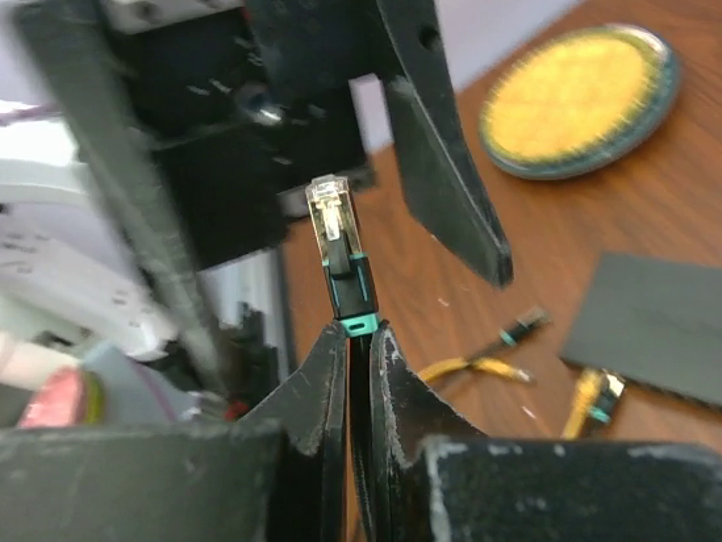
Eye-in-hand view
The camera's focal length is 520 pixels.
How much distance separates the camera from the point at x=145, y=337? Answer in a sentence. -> The distance between the lens and the point at x=145, y=337 is 52.4 cm.
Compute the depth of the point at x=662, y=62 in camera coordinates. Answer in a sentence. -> The point at x=662, y=62 appears at a camera distance of 48.9 cm.
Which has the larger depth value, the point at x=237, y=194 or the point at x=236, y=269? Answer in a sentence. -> For the point at x=237, y=194 versus the point at x=236, y=269, the deeper object is the point at x=236, y=269.
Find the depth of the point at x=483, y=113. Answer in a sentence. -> The point at x=483, y=113 is at a depth of 60.4 cm.
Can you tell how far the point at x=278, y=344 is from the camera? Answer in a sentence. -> The z-distance from the camera to the point at x=278, y=344 is 66.9 cm.
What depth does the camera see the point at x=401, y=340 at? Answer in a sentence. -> The point at x=401, y=340 lies at roughly 55.2 cm from the camera.
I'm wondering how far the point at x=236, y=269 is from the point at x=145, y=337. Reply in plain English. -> Straight-line distance, the point at x=145, y=337 to the point at x=236, y=269: 30.8 cm.
